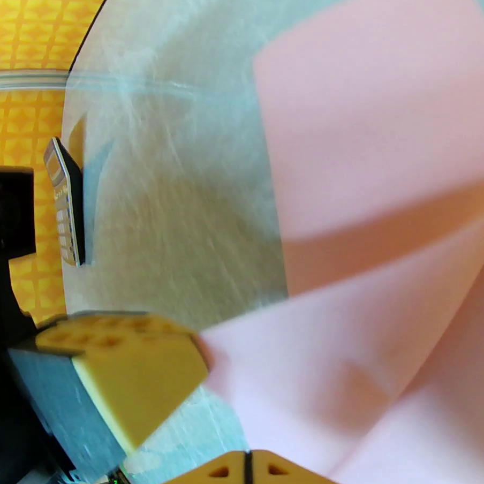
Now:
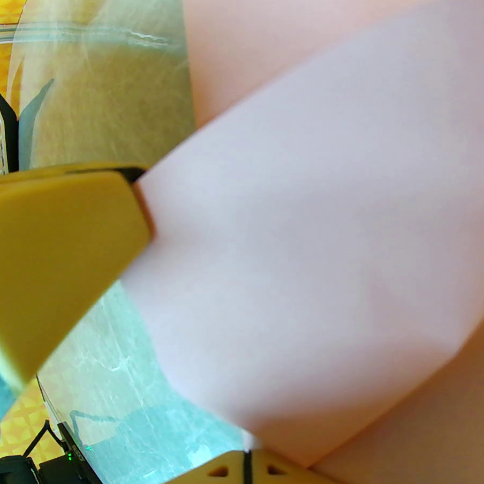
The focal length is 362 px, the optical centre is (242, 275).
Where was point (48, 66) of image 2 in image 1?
[123, 139]
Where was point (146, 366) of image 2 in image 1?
[228, 403]
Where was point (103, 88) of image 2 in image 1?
[196, 188]
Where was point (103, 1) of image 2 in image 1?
[188, 105]
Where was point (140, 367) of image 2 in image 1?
[222, 404]
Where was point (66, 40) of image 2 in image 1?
[146, 124]
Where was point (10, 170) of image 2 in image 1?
[76, 221]
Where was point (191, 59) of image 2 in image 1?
[280, 198]
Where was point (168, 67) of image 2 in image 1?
[261, 196]
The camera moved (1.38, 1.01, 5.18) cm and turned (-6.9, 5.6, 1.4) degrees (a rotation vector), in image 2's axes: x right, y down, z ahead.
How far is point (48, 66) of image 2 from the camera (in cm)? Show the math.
Same point in image 1: (123, 139)
Lens distortion: too large to triangulate
Depth by eye ≈ 19.9 cm
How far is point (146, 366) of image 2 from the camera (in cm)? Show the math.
Same point in image 1: (228, 403)
Lens distortion: too large to triangulate
Depth by eye ≈ 13.5 cm
